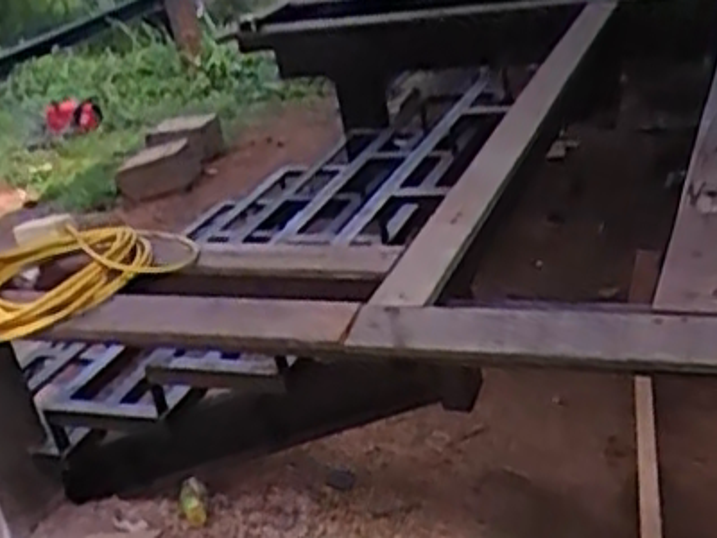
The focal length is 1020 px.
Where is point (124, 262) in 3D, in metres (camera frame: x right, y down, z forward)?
(-0.387, -0.010, 1.695)

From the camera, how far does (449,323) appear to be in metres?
1.40

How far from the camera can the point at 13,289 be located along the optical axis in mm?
1727

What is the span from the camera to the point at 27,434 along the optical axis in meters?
2.24

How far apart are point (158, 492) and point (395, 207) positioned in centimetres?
81.0

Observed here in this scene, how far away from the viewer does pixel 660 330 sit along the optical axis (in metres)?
1.37

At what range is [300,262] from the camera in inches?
67.31

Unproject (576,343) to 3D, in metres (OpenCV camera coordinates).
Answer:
(0.279, 0.095, 1.298)

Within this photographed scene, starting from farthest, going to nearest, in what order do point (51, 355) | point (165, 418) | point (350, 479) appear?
1. point (51, 355)
2. point (350, 479)
3. point (165, 418)

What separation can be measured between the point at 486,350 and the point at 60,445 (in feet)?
3.93

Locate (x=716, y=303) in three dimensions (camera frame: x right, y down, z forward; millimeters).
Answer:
(497, 49, 1400)

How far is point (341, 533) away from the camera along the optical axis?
2029 millimetres

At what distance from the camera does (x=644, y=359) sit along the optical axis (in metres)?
1.30

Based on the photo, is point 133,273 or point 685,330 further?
point 133,273

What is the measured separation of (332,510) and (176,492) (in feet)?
1.16

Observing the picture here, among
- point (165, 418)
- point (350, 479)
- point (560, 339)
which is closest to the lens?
point (560, 339)

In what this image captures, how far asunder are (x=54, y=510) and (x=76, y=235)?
2.432ft

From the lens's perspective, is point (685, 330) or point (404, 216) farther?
point (404, 216)

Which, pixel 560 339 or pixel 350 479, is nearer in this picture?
pixel 560 339

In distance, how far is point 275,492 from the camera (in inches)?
86.13

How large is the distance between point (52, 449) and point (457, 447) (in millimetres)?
894

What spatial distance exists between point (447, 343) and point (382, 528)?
817 millimetres

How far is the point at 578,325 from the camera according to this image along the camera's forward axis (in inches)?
52.22
